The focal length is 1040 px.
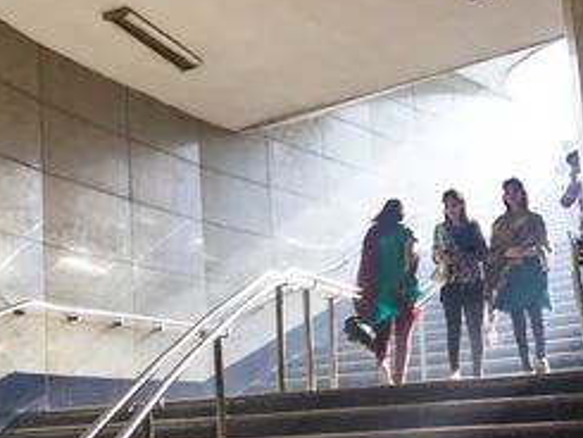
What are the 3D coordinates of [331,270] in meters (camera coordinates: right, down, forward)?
(0.43, 0.56, 11.19)

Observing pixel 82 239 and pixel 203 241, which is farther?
pixel 203 241

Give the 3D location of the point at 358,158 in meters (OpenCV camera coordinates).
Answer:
(0.77, -0.70, 12.31)

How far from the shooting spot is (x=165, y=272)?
878 cm

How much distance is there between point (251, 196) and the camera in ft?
33.5

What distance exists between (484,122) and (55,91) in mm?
9524

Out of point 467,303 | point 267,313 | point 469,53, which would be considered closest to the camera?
point 467,303

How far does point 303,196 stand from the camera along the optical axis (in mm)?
11115

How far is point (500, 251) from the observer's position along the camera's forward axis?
702 cm

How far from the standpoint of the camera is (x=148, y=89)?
8.82 meters

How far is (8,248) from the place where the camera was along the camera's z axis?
22.8ft

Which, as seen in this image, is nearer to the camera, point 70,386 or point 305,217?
point 70,386

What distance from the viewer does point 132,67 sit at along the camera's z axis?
27.3 ft

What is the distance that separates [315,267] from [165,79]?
3327 mm

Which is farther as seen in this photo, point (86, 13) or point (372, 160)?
point (372, 160)

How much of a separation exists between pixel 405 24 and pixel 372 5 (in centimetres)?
50

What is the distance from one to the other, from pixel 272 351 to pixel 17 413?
373cm

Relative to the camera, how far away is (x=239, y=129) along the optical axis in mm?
10144

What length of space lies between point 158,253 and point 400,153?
536 centimetres

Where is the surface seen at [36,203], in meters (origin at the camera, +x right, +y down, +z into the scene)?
(-1.81, -0.11, 7.33)

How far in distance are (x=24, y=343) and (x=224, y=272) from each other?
115 inches

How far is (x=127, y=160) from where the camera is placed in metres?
8.49

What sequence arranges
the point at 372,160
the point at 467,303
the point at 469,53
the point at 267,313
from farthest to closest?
the point at 372,160
the point at 267,313
the point at 469,53
the point at 467,303
